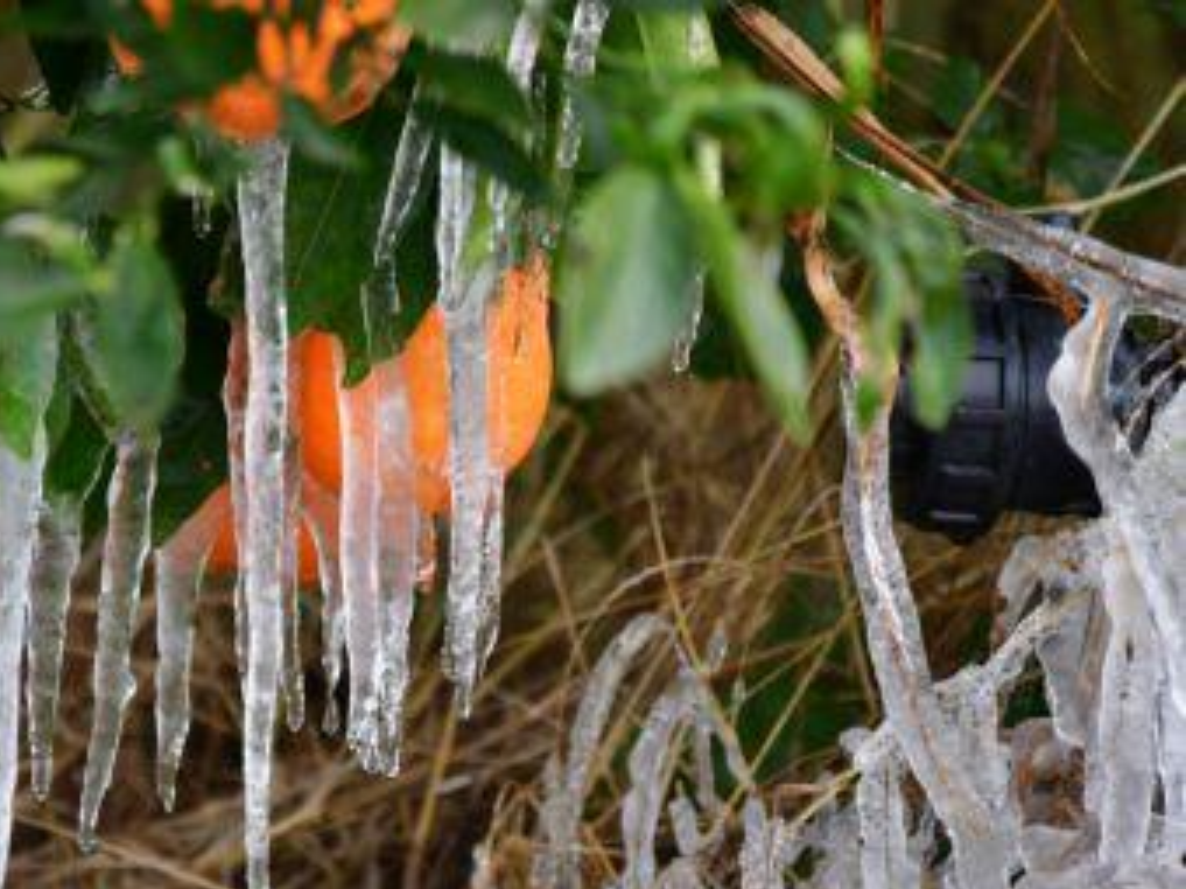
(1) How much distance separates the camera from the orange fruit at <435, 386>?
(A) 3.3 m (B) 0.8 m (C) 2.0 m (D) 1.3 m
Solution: D
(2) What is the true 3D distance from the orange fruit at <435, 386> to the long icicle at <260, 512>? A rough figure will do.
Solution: 0.1 m
